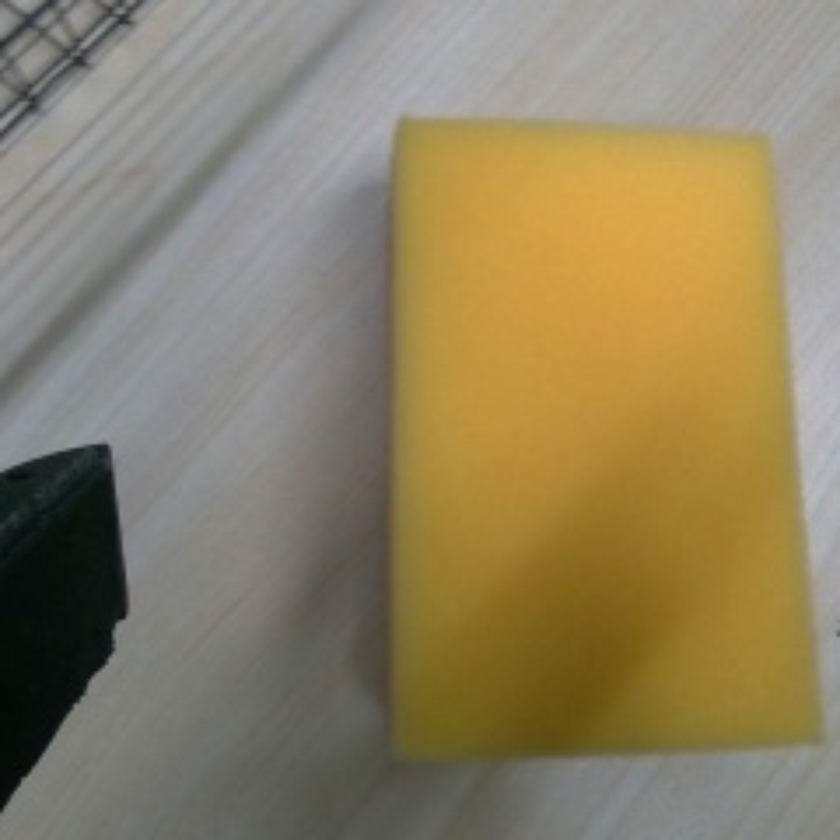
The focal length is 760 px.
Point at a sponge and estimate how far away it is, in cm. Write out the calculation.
Pixel: (589, 428)
Opposite edges: (594, 127), (608, 753)
Apparent size = √((608 - 594)² + (753 - 127)²) = 626 px
Actual size ≈ 10.6 cm
Distance from the camera = focal length · actual size / apparent size = 760 · 10.6 / 626 = 12.9 cm
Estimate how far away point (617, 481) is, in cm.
12.6
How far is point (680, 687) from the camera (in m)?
0.122
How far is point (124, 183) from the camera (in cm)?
15.7
